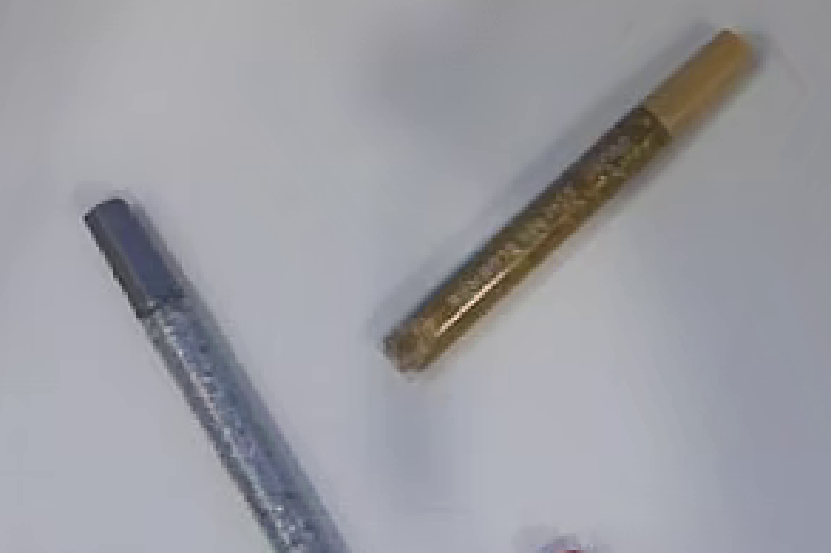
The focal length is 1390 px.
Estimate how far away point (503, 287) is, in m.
0.38
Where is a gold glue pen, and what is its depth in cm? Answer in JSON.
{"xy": [721, 66], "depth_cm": 38.2}
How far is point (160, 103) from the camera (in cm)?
39.1
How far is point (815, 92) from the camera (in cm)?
39.1
